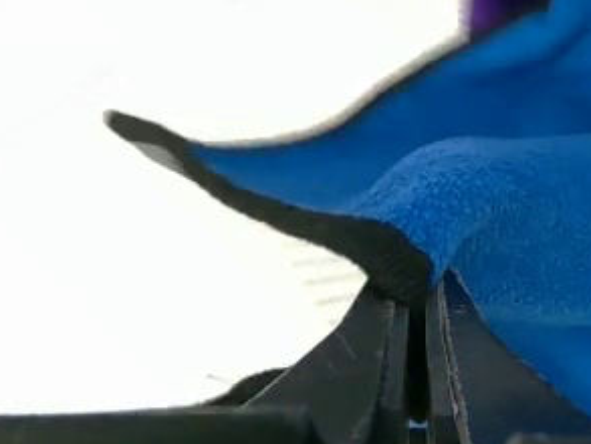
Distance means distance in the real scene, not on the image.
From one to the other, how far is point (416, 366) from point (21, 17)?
1.115ft

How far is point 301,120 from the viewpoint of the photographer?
0.484m

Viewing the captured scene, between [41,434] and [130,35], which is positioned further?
[130,35]

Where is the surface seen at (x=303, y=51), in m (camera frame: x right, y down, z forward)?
(0.006, -0.102, 0.478)

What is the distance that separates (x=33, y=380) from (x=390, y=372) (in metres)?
0.447

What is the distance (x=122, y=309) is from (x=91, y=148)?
0.106 m

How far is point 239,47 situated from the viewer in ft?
1.531

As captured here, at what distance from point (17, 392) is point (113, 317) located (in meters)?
0.073

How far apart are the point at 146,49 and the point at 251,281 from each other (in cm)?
14.5

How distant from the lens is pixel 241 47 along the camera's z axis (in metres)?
0.467

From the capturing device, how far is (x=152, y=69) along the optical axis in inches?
19.06

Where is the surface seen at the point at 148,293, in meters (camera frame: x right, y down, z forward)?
(-0.085, 0.042, 0.492)

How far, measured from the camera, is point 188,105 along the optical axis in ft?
1.676

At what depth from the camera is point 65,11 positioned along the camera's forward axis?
40.7cm

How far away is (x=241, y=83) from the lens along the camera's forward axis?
19.63 inches

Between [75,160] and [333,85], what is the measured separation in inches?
6.77

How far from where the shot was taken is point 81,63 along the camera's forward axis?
45.1cm

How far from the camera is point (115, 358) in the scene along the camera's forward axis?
490 mm

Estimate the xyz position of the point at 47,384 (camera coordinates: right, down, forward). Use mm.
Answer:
(-143, 95, 500)

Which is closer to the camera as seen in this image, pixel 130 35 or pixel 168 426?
pixel 168 426
